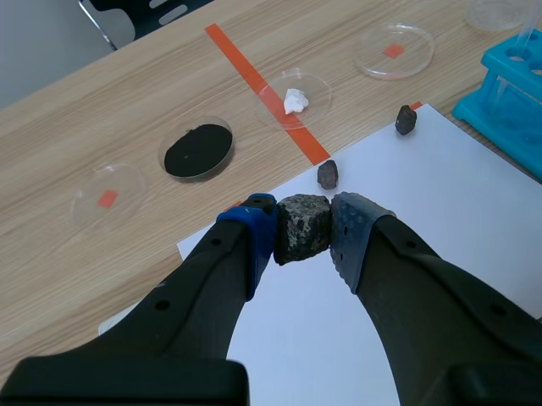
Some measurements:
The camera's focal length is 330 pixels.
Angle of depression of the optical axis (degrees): 57
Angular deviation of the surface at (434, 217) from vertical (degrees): 90
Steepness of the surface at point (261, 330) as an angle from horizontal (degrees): 0
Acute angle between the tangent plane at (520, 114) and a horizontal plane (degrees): 10
